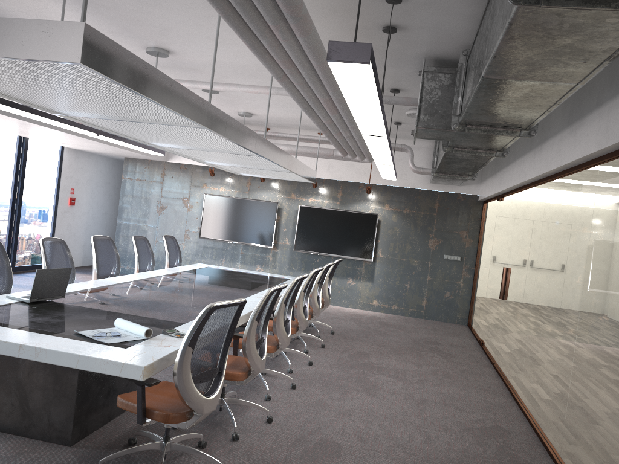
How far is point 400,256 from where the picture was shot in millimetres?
10642

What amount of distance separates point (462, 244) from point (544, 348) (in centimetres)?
550

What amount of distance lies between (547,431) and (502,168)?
14.5ft

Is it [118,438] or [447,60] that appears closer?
[118,438]

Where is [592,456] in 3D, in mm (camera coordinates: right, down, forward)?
(1896, 1503, 3589)

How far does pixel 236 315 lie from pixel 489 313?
230 inches

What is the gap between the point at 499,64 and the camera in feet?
9.76

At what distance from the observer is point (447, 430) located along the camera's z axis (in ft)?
15.4

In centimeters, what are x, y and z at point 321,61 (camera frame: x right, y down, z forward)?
(9, -120, 379)

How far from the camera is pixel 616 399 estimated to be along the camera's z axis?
10.9 ft

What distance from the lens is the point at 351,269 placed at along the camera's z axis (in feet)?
35.5

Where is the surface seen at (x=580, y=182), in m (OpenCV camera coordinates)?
(2.33, -0.43, 4.61)

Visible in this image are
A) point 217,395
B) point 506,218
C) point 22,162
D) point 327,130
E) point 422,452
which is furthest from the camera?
point 22,162

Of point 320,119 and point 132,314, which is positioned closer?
point 132,314

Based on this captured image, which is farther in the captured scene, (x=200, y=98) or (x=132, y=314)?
(x=132, y=314)

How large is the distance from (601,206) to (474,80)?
1.38 metres

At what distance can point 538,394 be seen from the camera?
5059 mm

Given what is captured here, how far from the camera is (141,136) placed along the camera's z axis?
5360mm

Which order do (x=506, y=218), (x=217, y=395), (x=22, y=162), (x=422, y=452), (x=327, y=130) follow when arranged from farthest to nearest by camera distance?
1. (x=22, y=162)
2. (x=506, y=218)
3. (x=327, y=130)
4. (x=422, y=452)
5. (x=217, y=395)

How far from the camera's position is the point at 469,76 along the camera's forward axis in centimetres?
424

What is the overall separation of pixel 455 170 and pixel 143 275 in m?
4.70

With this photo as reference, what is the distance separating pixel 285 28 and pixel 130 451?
275 centimetres

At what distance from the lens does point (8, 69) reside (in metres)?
2.94
